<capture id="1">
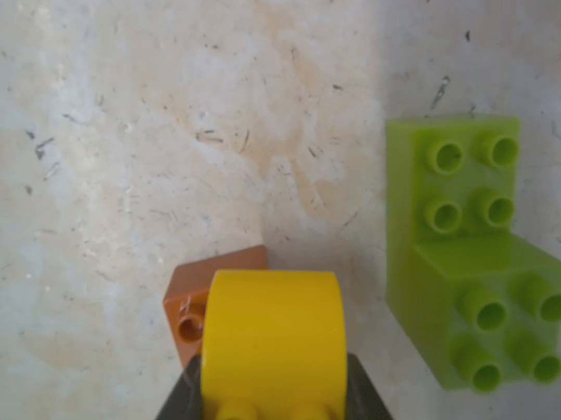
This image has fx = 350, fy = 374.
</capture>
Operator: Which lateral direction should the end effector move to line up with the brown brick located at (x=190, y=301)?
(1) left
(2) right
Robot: (1)
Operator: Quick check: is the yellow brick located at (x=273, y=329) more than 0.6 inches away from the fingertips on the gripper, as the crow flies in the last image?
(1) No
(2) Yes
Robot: (2)
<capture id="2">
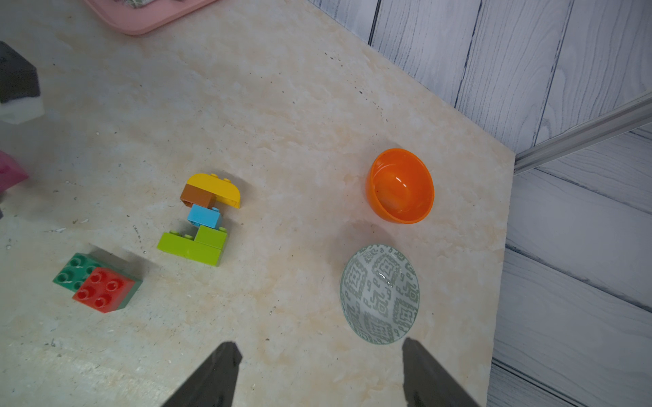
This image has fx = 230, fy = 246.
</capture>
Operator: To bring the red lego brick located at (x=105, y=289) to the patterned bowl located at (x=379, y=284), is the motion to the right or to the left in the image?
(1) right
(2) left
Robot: (1)
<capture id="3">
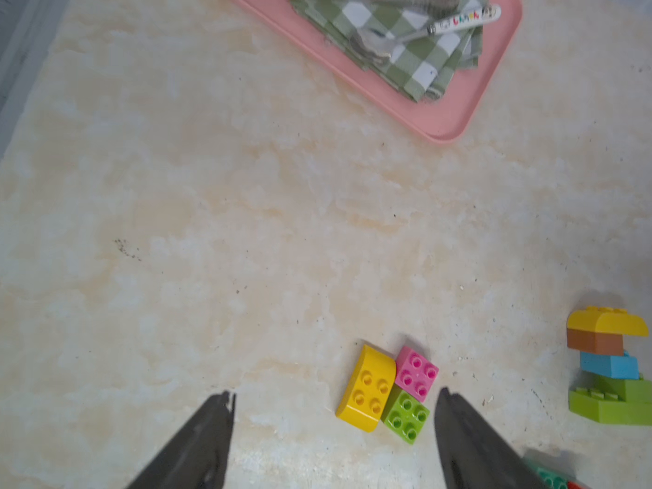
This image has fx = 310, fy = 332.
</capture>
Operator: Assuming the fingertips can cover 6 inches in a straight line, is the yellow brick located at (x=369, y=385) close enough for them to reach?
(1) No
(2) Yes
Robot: (1)
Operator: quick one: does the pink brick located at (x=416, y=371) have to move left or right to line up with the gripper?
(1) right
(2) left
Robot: (2)
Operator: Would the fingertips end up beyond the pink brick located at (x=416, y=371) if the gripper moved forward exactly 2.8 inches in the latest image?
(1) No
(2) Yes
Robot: (1)
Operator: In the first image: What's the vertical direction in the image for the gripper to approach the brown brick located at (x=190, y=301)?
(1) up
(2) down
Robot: (1)
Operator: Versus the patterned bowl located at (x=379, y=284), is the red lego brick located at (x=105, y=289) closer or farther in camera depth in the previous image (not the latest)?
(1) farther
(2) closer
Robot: (2)
